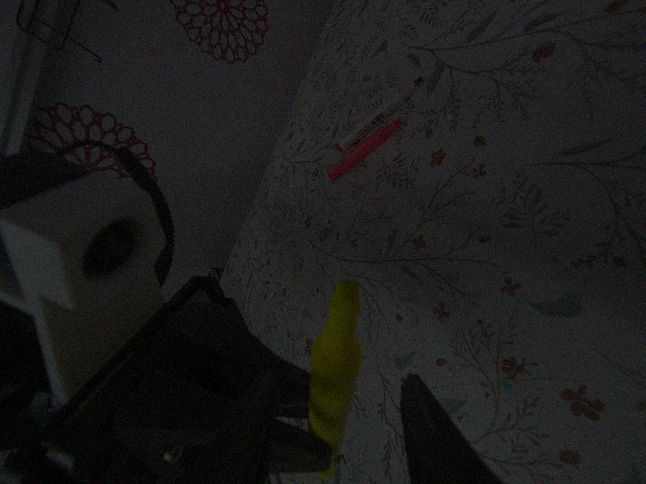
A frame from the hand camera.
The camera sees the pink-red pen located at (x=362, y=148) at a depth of 33.0 centimeters.
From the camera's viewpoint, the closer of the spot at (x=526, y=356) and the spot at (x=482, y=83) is the spot at (x=526, y=356).
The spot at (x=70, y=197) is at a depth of 8.6 centimeters.
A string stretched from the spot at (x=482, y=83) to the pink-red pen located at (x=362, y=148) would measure 13.8 centimeters.
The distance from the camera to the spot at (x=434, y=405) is 7.6 centimeters.
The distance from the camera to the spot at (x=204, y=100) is 55.0 centimeters.
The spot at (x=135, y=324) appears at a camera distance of 13.5 centimeters.
